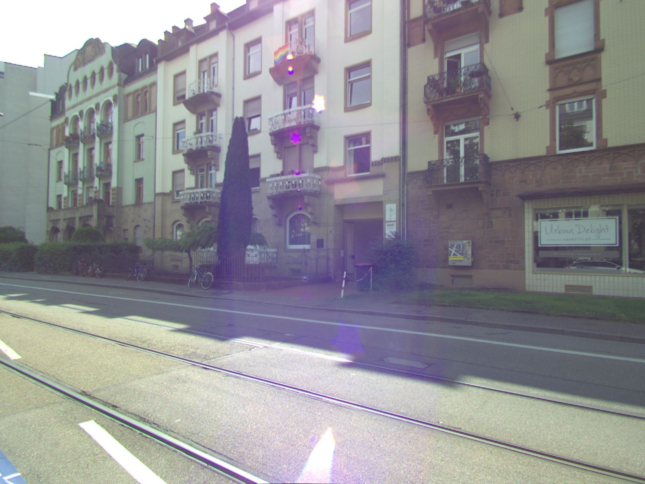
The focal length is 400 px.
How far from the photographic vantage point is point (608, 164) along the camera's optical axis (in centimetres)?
1458

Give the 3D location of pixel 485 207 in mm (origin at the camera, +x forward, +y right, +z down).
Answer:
(16677, 6560, -1357)

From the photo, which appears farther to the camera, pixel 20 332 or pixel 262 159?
pixel 262 159

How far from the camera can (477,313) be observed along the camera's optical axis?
10.7 meters

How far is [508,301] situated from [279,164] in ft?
48.2

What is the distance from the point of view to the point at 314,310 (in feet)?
38.9

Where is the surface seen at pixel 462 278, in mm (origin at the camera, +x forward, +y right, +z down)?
(17361, 5897, 1516)

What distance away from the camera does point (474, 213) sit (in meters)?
17.0

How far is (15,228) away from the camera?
49989mm

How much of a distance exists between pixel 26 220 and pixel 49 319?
45932 millimetres

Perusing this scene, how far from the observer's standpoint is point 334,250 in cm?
2051

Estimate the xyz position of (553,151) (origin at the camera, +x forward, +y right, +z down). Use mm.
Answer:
(15550, 8576, -3263)

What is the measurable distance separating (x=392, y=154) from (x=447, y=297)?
8.29 meters

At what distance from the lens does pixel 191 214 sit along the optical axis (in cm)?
2662

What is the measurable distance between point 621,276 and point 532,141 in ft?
18.3

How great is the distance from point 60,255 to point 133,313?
19.5 meters

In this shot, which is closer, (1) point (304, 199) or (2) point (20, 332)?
(2) point (20, 332)

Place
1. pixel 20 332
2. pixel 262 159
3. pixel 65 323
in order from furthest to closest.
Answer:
1. pixel 262 159
2. pixel 65 323
3. pixel 20 332

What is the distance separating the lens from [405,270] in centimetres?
1726

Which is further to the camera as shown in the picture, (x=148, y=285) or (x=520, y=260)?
(x=148, y=285)

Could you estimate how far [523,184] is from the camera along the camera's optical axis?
16.1 meters

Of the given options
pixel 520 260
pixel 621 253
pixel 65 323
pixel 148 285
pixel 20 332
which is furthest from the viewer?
pixel 148 285

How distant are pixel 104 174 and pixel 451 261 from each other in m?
29.1
